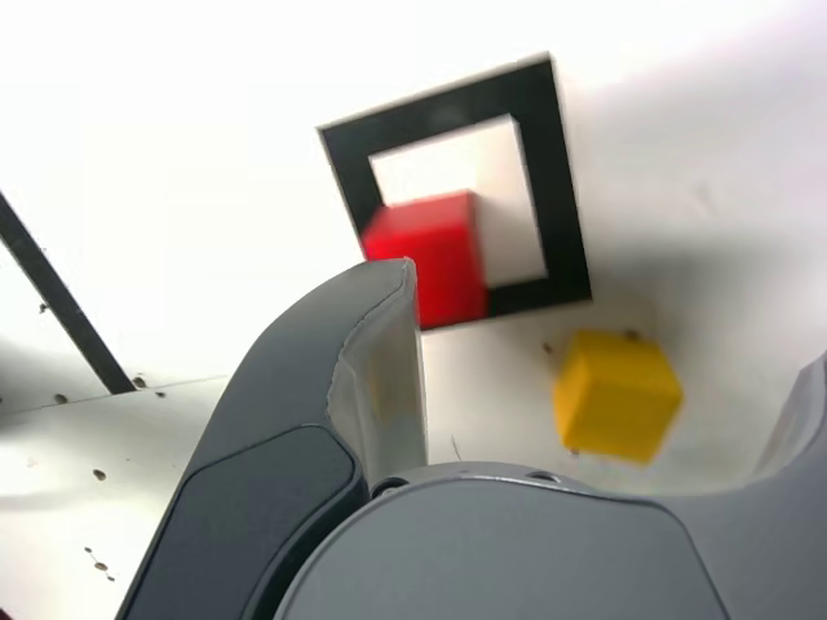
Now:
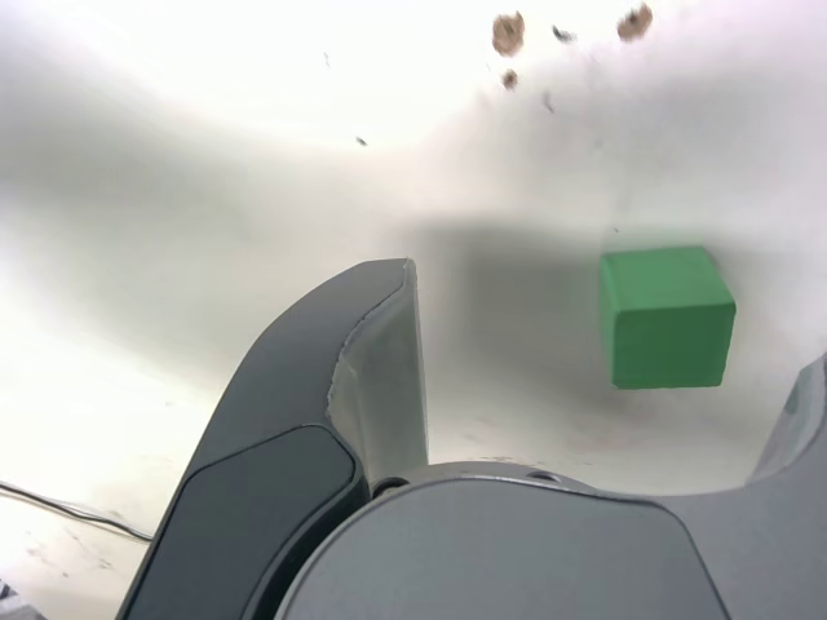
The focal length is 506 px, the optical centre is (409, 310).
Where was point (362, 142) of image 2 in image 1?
hidden
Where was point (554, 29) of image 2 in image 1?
hidden
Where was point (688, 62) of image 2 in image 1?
[687, 441]
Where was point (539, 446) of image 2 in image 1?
out of view
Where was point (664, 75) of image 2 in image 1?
[674, 448]
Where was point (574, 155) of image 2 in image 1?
[624, 487]
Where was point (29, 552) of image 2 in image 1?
out of view
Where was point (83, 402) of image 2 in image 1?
out of view
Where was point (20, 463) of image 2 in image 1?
out of view
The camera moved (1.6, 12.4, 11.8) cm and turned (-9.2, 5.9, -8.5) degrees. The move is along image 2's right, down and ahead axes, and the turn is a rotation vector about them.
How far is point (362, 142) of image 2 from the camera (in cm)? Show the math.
In image 1: hidden, so can't triangulate
Estimated depth ≈ 19.7 cm
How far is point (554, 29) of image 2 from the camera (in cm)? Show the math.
In image 1: hidden, so can't triangulate
Estimated depth ≈ 16.4 cm
